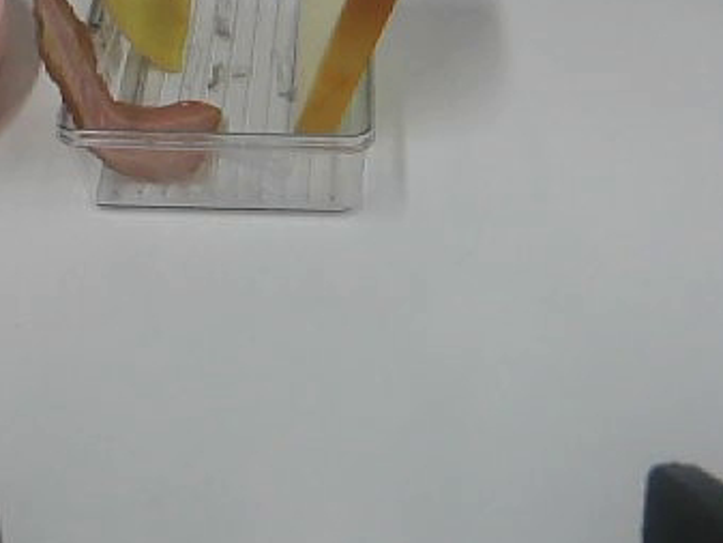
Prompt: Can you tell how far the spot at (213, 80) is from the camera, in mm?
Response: 530mm

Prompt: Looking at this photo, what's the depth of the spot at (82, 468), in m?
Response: 0.389m

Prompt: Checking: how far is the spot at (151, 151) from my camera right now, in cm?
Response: 45.0cm

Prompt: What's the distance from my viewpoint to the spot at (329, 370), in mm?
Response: 420mm

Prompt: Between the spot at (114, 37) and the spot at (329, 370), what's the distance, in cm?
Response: 20.3cm

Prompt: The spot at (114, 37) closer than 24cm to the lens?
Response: No

